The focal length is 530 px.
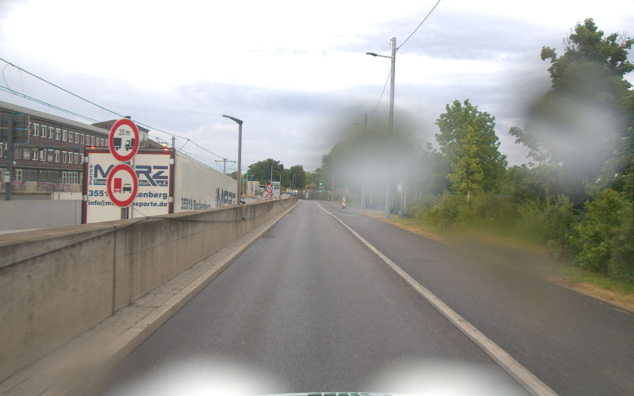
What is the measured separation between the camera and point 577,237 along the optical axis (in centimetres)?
1215

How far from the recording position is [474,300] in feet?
25.0

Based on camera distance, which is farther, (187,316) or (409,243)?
(409,243)

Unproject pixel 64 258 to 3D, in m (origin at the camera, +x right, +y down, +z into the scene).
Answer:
(-2.29, 0.54, 4.73)

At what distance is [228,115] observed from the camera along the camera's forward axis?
17384mm

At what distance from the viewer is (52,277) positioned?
4.51m

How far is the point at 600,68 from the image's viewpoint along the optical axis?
1887 cm

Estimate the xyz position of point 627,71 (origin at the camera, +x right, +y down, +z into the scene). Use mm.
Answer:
(11428, -4395, 19929)

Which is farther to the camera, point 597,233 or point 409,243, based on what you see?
point 409,243

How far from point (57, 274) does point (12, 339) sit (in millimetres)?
783

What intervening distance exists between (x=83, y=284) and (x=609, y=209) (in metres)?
10.8

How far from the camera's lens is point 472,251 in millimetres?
14154

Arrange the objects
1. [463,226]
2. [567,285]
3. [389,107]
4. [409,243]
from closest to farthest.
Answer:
[567,285] < [409,243] < [463,226] < [389,107]

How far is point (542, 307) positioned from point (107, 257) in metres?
5.47

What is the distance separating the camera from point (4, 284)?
150 inches

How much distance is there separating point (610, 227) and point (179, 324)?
31.9ft

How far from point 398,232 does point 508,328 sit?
15732mm

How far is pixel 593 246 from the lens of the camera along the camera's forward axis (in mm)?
11420

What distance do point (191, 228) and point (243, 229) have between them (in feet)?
25.6

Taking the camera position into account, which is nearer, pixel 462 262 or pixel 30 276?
pixel 30 276

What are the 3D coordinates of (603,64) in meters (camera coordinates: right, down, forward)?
(10.04, -4.44, 19.02)

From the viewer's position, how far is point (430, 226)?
26547 millimetres

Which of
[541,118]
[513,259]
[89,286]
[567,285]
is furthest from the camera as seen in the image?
[541,118]
